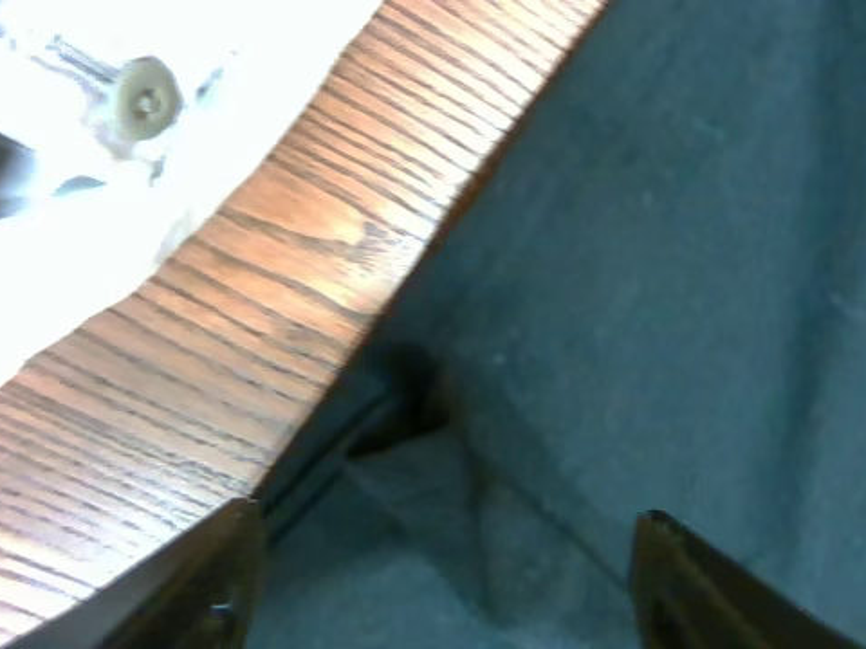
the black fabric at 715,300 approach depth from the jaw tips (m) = 0.091
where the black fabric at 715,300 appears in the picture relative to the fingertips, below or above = above
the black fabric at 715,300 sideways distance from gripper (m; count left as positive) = -0.080
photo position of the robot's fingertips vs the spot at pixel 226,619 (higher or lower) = higher
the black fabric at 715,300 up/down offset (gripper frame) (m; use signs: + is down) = -0.002
